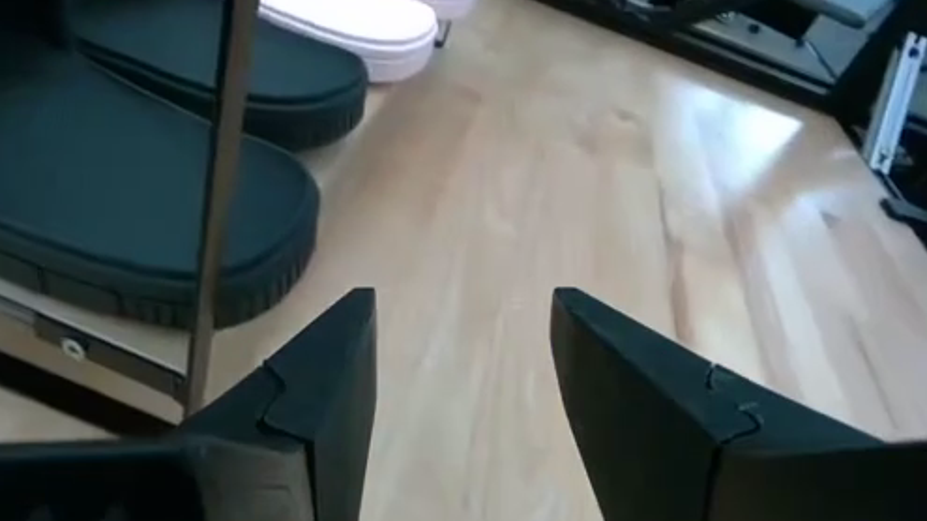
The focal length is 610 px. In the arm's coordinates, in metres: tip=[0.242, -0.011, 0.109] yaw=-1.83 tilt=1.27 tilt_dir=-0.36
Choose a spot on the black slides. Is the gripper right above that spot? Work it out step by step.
Black slides: at (49, 104)
Where the gripper would land: below the image
Offset right in the image: about -0.120 m
Offset up in the image: about 0.105 m
Image right, in the arm's axes = (cos(yaw), sin(yaw)) = (cos(-1.83), sin(-1.83)) = (-0.256, -0.967)
Image up, in the arm's axes = (-sin(yaw), cos(yaw)) = (0.967, -0.256)
Move = offset right * image right + offset up * image up = -0.120 * (-0.256, -0.967) + 0.105 * (0.967, -0.256) = (0.132, 0.089) m
New position = tip + move = (0.242, -0.011) + (0.132, 0.089) = (0.374, 0.078) m
Distance to move = sqrt(0.132^2 + 0.089^2) = 0.159 m
Lined up (within 0.02 m)? 0.159 >= 0.02, so no
